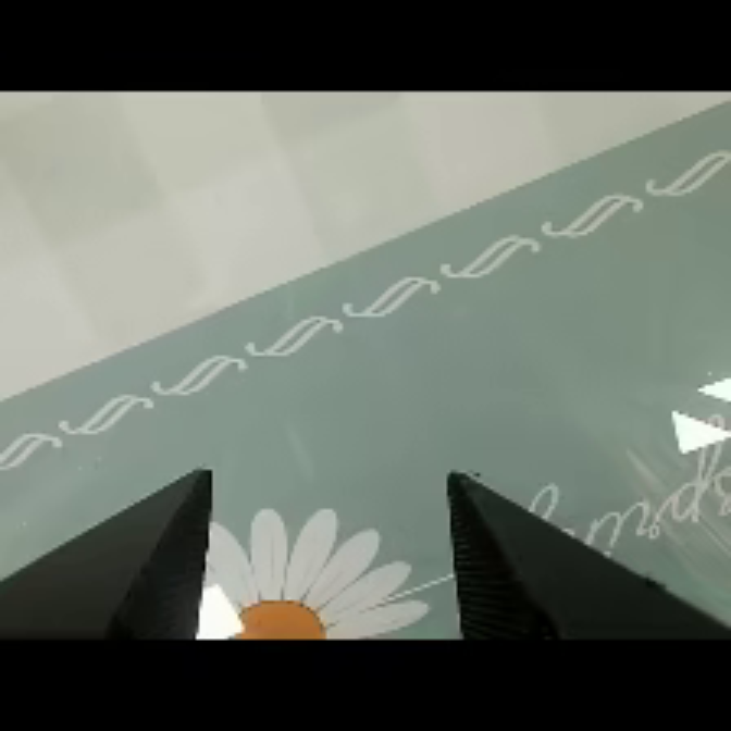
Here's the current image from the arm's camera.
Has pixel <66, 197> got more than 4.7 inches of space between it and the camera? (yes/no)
Yes
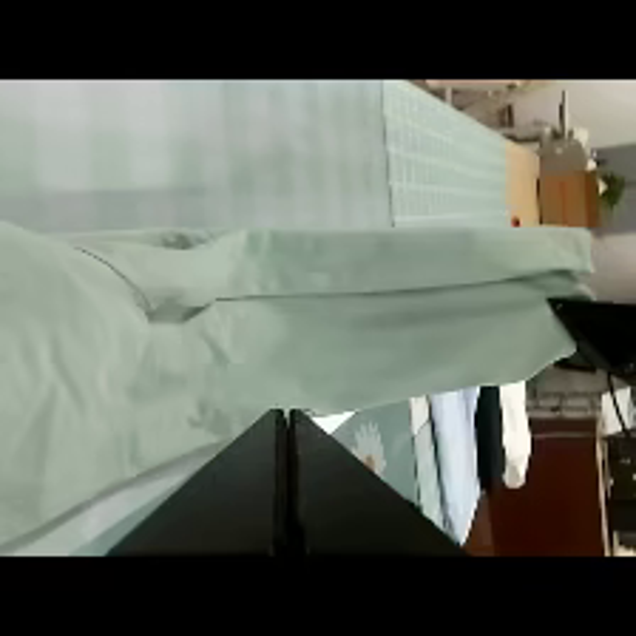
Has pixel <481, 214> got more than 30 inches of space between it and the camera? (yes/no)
Yes
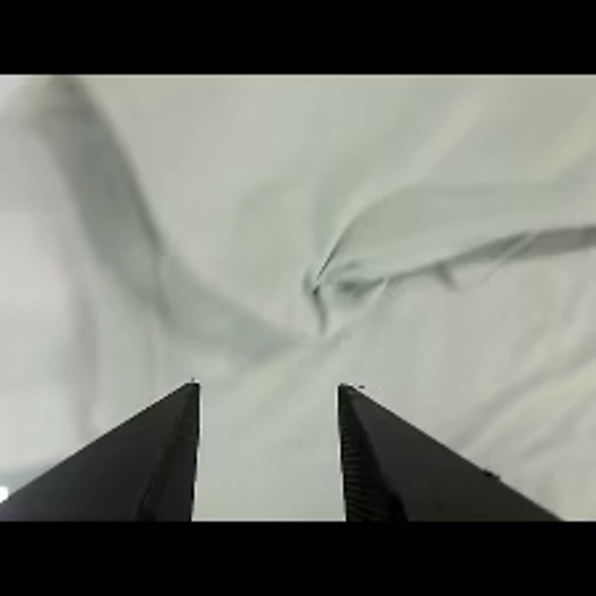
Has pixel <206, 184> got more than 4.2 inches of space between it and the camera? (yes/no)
Yes
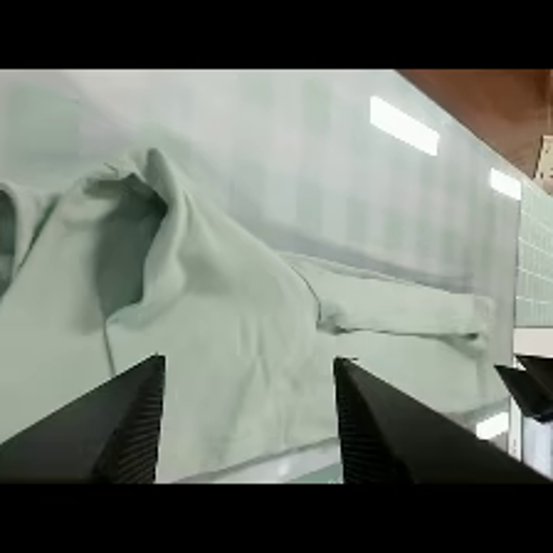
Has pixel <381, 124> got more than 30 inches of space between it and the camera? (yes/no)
No
